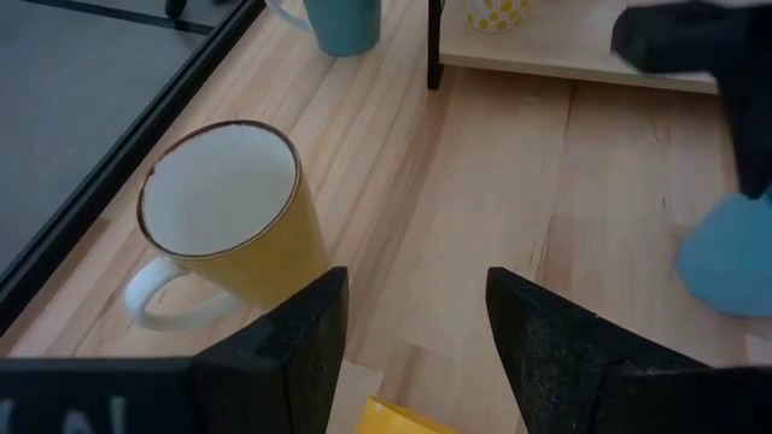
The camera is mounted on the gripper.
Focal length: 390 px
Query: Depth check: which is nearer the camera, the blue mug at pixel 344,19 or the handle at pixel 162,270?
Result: the handle
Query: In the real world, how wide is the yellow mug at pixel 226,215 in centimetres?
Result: about 8.9 centimetres
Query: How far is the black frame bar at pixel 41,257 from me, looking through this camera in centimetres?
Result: about 32.1 centimetres
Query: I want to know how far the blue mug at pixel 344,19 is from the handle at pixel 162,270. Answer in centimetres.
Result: about 31.4 centimetres
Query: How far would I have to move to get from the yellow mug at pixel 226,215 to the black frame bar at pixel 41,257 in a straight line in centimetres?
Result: about 23.0 centimetres
